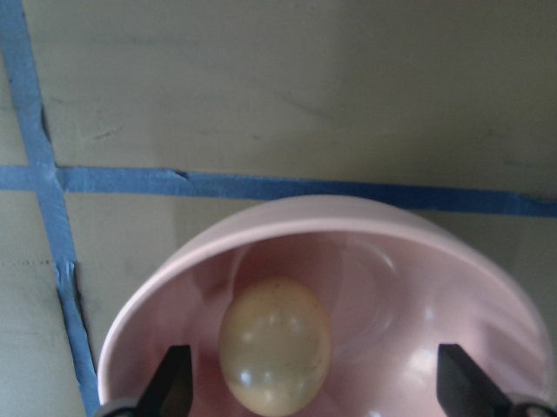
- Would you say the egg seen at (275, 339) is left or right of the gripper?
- From what I can see, left.
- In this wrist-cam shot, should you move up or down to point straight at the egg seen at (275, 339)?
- Up.
